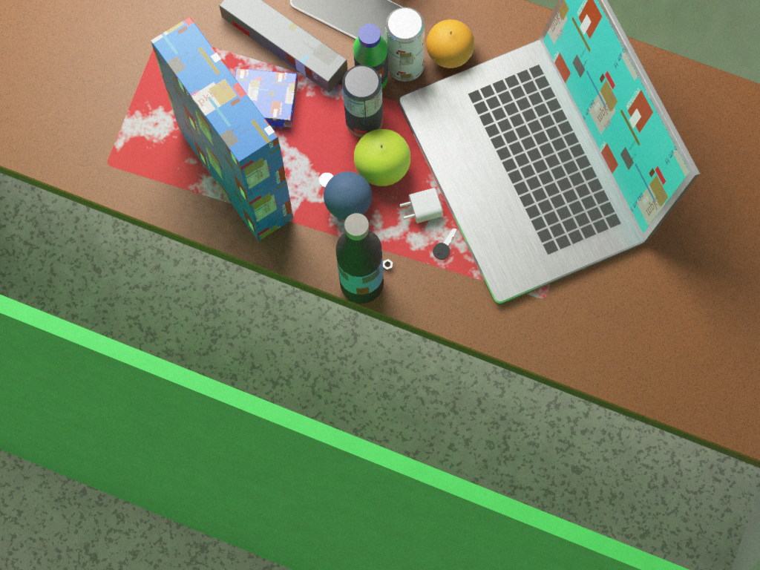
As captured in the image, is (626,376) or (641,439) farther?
(641,439)

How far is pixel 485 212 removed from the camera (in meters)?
2.44

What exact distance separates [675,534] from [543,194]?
0.97 m

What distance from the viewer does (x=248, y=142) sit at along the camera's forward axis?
217.8 cm

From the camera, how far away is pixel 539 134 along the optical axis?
2472 mm

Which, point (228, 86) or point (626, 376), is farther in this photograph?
point (626, 376)

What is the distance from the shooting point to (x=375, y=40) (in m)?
2.38

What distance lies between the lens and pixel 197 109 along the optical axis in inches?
87.14

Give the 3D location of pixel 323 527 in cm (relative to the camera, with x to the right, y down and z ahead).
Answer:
(-8.1, 35.2, 256.8)

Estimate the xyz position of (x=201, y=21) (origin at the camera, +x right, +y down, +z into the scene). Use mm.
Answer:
(-258, -381, 2551)

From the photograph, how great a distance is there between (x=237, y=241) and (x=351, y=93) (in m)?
0.27

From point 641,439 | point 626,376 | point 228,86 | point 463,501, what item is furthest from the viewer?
point 641,439

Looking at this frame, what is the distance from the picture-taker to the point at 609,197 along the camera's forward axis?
2.44m

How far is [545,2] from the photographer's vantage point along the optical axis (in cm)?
310.5

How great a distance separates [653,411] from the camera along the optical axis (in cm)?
235.8

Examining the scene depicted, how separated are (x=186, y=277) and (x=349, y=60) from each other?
924 mm

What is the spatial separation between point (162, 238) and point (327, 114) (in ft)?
3.08

